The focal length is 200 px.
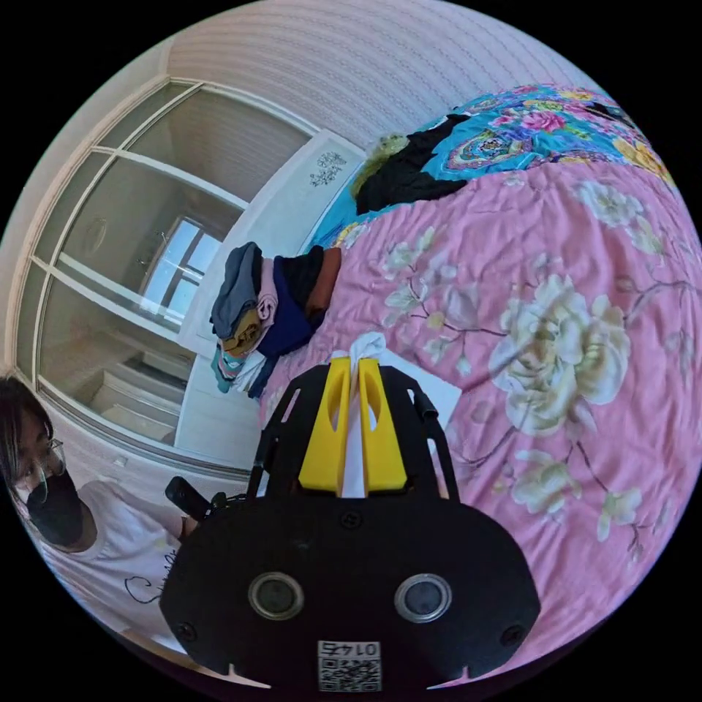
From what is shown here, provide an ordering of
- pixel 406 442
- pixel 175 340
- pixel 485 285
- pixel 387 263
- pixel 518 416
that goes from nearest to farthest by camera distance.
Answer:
1. pixel 406 442
2. pixel 518 416
3. pixel 485 285
4. pixel 387 263
5. pixel 175 340

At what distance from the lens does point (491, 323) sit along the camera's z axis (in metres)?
0.196

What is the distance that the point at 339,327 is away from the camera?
0.432 metres

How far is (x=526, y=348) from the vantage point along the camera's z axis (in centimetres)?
15.7

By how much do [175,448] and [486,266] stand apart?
69.72 inches

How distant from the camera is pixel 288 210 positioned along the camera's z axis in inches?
37.03

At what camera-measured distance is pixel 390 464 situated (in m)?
0.063

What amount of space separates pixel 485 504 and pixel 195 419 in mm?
1512

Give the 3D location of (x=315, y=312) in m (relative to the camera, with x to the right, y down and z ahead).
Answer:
(-0.089, -0.122, 0.519)

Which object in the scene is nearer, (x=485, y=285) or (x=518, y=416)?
(x=518, y=416)

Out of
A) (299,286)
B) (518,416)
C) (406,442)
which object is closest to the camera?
(406,442)

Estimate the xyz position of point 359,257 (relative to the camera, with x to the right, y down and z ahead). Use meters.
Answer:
(0.024, -0.260, 0.485)

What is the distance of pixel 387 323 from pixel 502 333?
182mm

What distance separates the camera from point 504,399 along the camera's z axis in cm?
16.1

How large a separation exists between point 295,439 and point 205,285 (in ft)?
3.761

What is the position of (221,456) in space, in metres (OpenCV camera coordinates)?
(-0.924, 0.694, 1.204)

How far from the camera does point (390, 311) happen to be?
33.3cm

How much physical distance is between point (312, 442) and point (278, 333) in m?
0.483

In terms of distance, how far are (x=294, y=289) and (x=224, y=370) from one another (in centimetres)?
38.8

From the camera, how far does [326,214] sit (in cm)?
101.5

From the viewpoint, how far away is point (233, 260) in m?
0.523

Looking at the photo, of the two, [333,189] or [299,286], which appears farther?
[333,189]

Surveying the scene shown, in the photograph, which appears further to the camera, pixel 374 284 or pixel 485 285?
pixel 374 284
